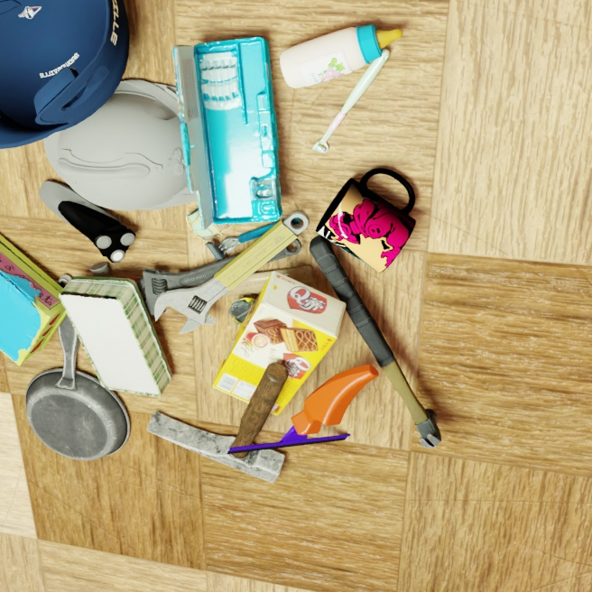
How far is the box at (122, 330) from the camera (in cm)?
122.7
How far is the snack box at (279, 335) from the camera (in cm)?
114.1
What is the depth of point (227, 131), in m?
0.95
